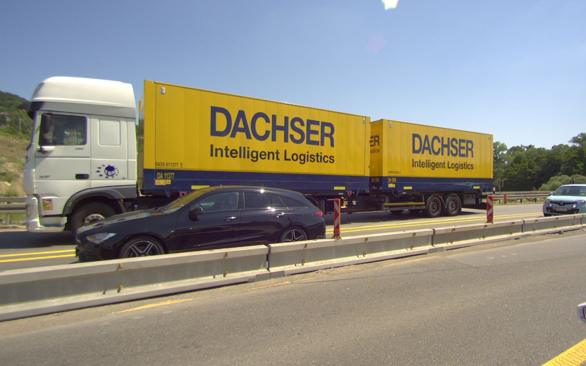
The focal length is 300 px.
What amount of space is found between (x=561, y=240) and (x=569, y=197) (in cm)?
783

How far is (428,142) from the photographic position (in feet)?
44.0

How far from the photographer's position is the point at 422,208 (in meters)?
16.4

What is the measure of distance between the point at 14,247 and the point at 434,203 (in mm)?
14396

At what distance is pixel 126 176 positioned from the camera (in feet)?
25.2

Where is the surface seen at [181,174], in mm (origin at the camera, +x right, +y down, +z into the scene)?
(-3003, -220, 8274)

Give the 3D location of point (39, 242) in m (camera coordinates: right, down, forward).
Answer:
(-5.96, 1.35, 7.25)

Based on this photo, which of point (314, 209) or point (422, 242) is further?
point (422, 242)

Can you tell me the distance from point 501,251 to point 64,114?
10373mm

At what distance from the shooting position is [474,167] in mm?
15340

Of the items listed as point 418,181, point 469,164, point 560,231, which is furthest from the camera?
point 469,164

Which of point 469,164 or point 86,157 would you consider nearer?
point 86,157

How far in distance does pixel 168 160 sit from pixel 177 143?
50cm

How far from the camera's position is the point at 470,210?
1620 centimetres

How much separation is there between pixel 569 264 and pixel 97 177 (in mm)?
10171

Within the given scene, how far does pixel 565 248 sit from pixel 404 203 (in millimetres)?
6343

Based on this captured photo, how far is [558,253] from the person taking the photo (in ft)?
21.4

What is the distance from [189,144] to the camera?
8390mm

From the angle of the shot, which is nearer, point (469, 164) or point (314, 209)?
point (314, 209)

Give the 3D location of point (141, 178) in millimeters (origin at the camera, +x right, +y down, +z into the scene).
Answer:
(-3876, -115, 7861)

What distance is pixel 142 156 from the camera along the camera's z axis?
7867 mm

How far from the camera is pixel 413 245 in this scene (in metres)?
6.47

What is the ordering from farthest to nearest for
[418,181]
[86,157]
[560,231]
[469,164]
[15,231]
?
[469,164] > [418,181] > [560,231] > [15,231] > [86,157]
